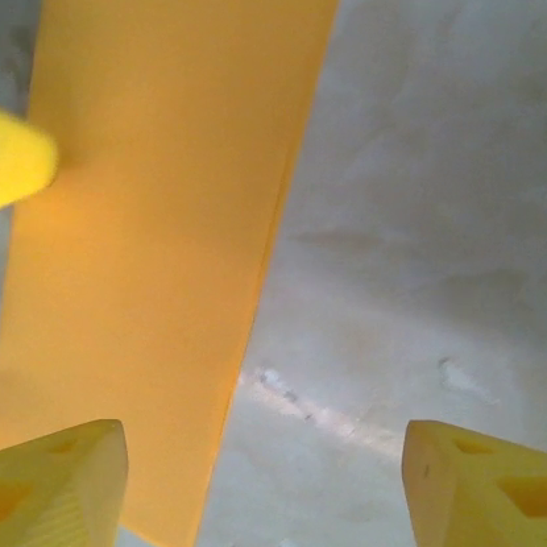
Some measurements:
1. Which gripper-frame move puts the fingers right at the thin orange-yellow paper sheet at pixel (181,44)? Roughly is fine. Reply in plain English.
From the current fingertip position, the thin orange-yellow paper sheet is reached by moving 0.02 meters to the left, 0.06 meters up and 0.10 meters forward.
